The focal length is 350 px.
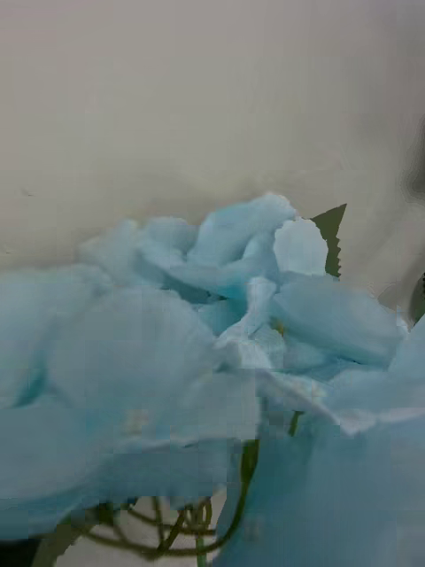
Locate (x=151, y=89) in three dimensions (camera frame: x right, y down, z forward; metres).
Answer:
(-0.018, -0.061, 0.107)

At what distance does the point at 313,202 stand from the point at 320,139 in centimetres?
2.3

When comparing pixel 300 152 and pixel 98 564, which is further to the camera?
pixel 98 564

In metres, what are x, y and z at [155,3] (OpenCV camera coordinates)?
(-0.016, -0.082, 0.100)

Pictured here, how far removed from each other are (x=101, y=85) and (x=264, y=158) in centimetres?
5.8

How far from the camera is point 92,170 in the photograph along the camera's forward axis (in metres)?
0.110

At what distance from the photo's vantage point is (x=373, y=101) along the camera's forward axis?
0.424 feet

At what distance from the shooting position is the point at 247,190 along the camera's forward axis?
0.418ft

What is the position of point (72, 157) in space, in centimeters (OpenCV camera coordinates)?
(-4.3, -3.9, 10.8)

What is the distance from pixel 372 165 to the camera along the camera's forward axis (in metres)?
0.138

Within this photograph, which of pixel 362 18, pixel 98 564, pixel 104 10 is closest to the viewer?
pixel 104 10

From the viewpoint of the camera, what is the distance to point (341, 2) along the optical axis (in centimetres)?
11.4

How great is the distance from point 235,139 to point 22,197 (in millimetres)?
72

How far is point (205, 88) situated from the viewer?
4.39 inches

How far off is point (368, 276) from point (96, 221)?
0.389ft

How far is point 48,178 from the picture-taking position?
0.108m

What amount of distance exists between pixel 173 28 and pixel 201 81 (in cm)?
1.6

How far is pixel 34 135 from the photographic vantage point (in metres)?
0.103

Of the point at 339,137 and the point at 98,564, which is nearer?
the point at 339,137

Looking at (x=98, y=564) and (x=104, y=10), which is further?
(x=98, y=564)

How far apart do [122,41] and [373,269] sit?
131mm

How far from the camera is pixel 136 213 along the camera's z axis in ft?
0.390

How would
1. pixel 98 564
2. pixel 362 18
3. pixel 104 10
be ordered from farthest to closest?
1. pixel 98 564
2. pixel 362 18
3. pixel 104 10
